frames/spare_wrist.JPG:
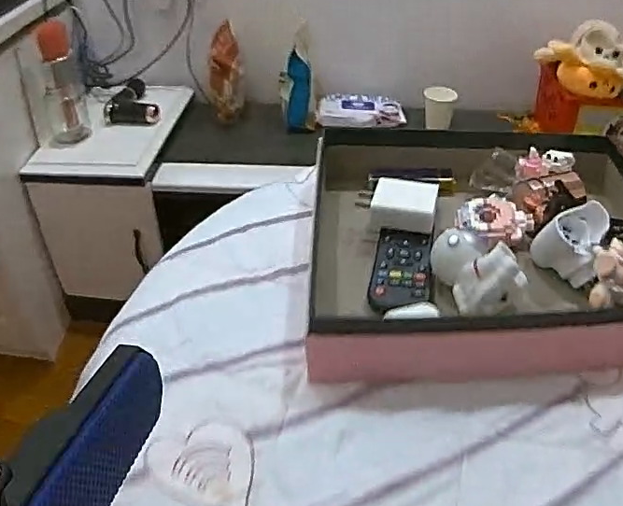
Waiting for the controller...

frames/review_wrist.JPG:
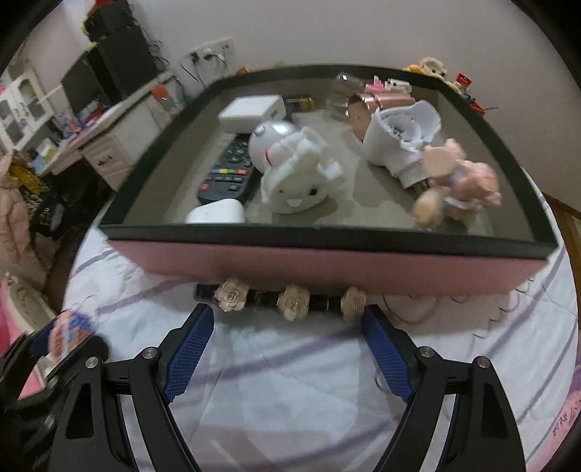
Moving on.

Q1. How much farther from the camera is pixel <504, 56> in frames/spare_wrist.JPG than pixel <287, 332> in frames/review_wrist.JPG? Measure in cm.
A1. 113.0 cm

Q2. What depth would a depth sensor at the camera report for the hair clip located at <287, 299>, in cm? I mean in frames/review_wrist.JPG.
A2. 10.8 cm

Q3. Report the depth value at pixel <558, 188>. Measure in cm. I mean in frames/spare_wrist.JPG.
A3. 43.8 cm

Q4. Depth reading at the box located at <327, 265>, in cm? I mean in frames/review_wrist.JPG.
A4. 9.3 cm

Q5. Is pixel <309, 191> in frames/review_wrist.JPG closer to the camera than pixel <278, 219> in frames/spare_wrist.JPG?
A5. Yes

